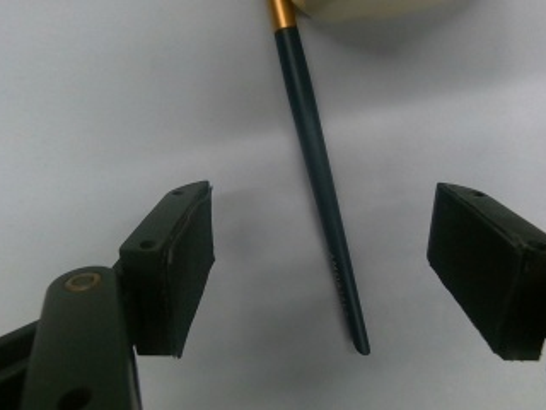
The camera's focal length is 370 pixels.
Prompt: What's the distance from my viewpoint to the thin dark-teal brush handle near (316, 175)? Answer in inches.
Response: 4.8 in

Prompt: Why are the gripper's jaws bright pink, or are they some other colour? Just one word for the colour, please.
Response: Black

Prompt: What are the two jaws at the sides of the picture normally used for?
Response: They are normally used to grip and hold objects.

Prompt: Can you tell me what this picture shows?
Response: A slim dark-teal handle with a gold-coloured band lies on a pale surface between two black gripper jaws, with part of a cream-coloured object at the top.

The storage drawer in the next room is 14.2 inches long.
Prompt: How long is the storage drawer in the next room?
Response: 14.2 inches

